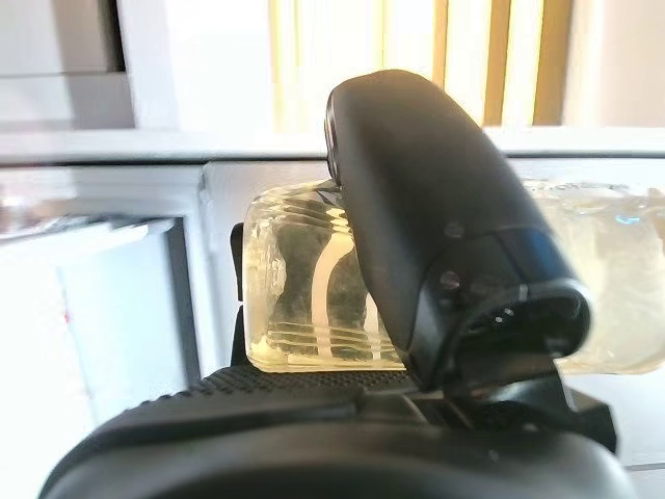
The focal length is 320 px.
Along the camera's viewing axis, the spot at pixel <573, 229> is 82 millimeters out.
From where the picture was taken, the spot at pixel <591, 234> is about 82 millimeters away.
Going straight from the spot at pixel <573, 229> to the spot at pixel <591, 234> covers 5 millimeters.
